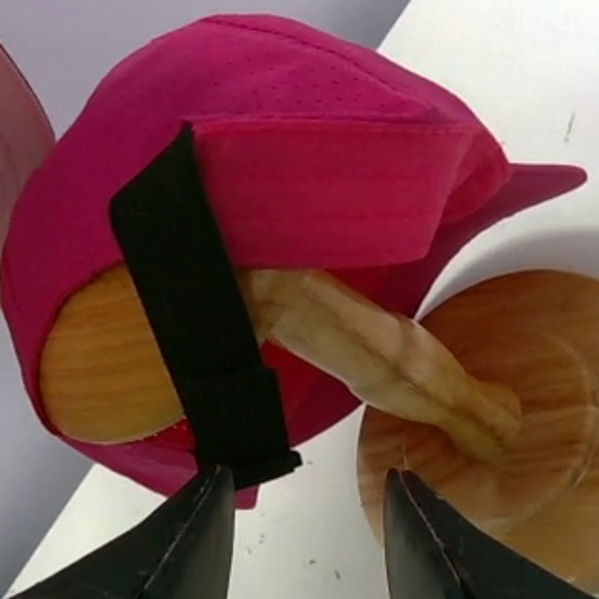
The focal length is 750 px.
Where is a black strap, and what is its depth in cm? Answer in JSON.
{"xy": [163, 224], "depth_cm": 13.7}
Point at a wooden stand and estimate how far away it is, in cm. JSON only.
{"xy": [537, 400], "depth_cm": 31.2}
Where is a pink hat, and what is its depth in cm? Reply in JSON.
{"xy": [344, 167], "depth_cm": 15.1}
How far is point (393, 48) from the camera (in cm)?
51.1
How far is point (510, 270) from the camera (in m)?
0.38
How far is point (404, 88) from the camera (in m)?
0.17
